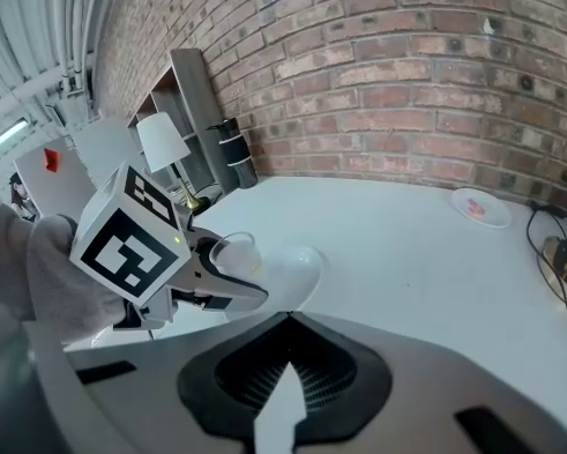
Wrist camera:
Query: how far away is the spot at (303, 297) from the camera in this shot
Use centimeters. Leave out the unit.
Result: 24.2
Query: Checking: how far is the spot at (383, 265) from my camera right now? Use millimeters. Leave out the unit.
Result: 249
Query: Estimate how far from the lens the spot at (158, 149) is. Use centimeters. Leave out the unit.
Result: 47.4
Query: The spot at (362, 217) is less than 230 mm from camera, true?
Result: no
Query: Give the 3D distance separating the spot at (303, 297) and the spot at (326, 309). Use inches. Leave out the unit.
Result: 1.5
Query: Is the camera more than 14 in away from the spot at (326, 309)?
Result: no
